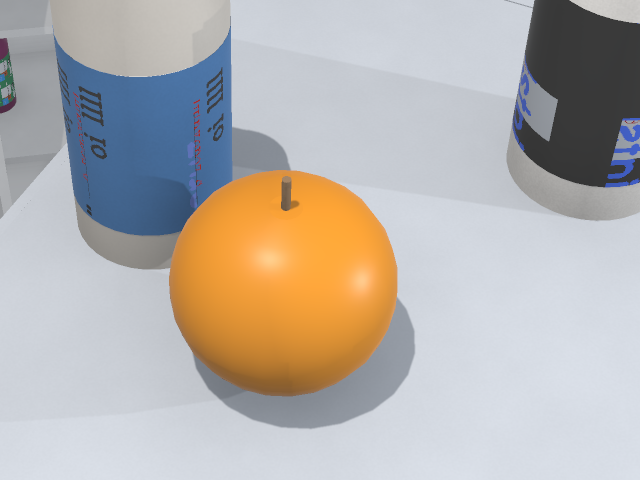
[request] From this vantage point, how far off is the spot at (509, 57), in centimetres? Answer in JSON.
[reply] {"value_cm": 50.1}
[request] What's the depth of the spot at (235, 160) in this frame, in centimetres? Answer in JSON.
[reply] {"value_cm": 45.7}
[request] Of the spot at (399, 265) and the spot at (401, 27), which sits deeper in the scene? Answer in JSON.
[reply] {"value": "spot at (401, 27)"}
[request] How far into the scene is the spot at (465, 411), counting from the camera, in centimetres? Answer in JSON.
[reply] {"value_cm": 38.8}
[request] Tell me how far into the scene the spot at (518, 102) sits, measured from the camera. In centimetres, please. Answer in JSON.
[reply] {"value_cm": 44.1}
[request] Now find how far the spot at (518, 102) is from the spot at (401, 27). In centimetres, please. Answer in JSON.
[reply] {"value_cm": 8.5}
